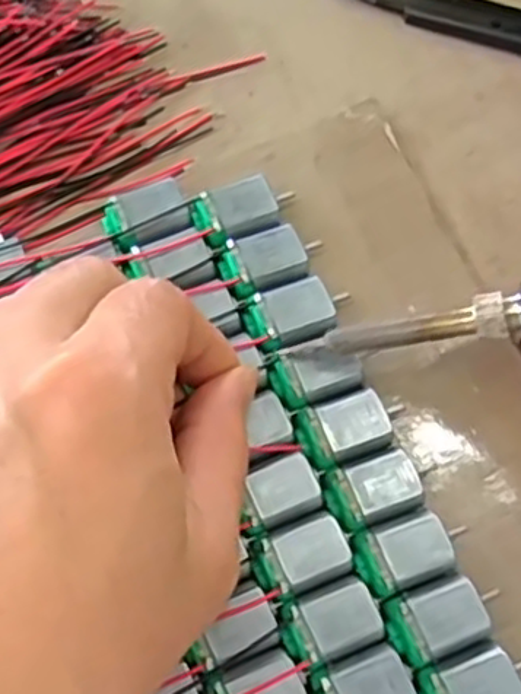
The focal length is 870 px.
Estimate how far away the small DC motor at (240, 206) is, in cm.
28.3
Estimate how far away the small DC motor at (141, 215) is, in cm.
28.4
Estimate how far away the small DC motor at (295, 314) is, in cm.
27.2
